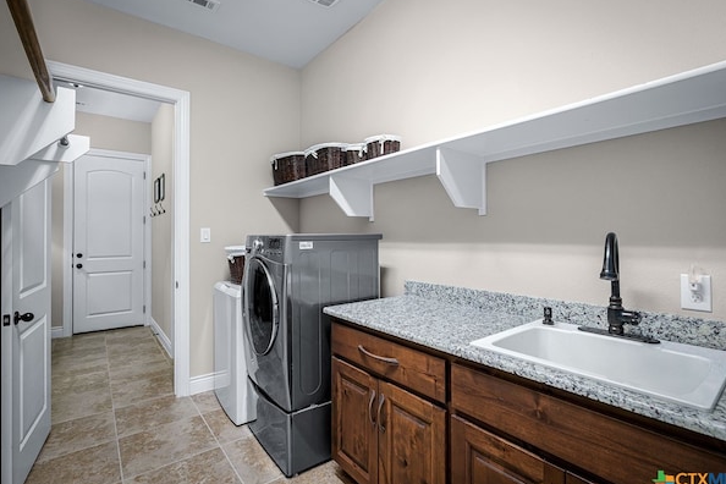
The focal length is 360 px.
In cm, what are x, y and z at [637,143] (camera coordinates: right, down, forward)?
(98, -35, 127)

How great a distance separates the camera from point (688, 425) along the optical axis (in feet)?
2.22

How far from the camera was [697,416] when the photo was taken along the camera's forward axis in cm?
68

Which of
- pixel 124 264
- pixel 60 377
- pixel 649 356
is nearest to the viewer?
pixel 649 356

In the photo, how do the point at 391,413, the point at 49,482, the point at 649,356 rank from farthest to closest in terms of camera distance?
the point at 49,482
the point at 391,413
the point at 649,356

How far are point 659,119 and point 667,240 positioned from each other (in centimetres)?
40

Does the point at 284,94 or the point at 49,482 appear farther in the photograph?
the point at 284,94

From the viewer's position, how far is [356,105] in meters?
2.60

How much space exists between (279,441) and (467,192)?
1570 millimetres

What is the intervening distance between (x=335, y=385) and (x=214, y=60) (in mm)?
2604

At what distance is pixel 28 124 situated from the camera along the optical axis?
128 cm

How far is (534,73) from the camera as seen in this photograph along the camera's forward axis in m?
1.57

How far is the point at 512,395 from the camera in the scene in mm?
989

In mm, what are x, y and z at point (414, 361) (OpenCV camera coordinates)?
(188, 429, 1289)

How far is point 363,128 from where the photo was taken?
2536mm

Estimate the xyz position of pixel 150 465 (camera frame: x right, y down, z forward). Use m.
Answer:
(-1.11, 1.17, 1.88)

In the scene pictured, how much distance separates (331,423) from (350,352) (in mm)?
446

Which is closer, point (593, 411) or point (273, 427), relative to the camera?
point (593, 411)

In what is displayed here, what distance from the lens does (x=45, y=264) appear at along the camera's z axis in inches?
80.1

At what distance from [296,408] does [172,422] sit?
108cm

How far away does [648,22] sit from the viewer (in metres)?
1.24

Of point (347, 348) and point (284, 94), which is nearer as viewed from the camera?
point (347, 348)

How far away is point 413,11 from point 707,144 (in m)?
1.67
